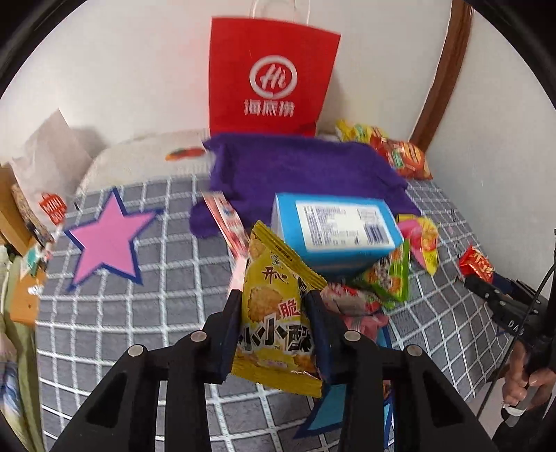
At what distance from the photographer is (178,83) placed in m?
0.342

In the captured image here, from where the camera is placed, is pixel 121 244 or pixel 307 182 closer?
pixel 121 244

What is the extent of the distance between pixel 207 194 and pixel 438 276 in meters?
0.371

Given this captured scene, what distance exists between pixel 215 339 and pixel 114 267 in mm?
228

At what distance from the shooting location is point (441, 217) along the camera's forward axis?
377 millimetres

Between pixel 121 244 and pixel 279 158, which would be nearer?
pixel 121 244

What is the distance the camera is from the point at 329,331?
7.8 centimetres

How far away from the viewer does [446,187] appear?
0.547 meters

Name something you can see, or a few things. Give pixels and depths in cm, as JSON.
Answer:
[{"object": "checked bed", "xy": [146, 313], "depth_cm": 19.2}, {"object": "yellow snack packet", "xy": [274, 323], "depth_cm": 9.1}, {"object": "blue box", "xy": [333, 233], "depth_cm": 22.0}]

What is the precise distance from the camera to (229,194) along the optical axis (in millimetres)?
265

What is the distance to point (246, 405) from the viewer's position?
0.153 meters

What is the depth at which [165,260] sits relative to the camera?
0.235 metres

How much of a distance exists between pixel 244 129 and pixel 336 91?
0.292 meters

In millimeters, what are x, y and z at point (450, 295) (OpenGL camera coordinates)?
(292, -89, -255)

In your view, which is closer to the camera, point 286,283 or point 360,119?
point 286,283

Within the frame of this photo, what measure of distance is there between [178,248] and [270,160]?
0.782 feet

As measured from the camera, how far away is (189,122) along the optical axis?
43.0 cm

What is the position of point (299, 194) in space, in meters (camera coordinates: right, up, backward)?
(0.040, 0.075, -0.331)
